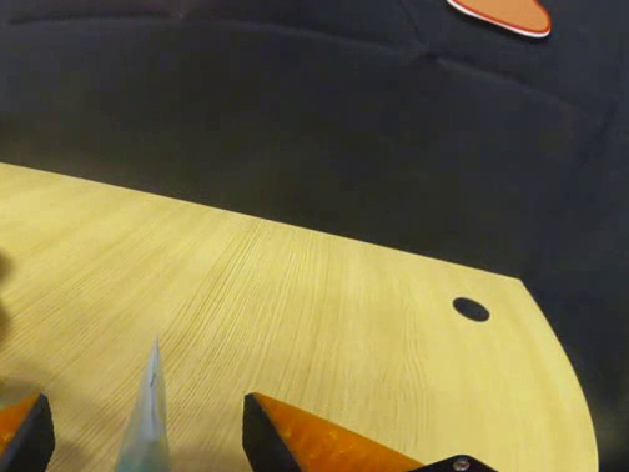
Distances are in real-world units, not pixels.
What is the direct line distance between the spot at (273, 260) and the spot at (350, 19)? 33.8 cm
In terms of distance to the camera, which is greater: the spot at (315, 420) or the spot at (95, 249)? The spot at (95, 249)
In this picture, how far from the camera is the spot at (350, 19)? 41.0 cm
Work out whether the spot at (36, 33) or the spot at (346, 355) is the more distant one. The spot at (36, 33)
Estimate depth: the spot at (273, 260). 47.3 cm
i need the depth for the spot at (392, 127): 47.9 cm
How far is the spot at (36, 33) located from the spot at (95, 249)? 40.8 cm
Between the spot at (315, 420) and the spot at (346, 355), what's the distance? 22.4 cm
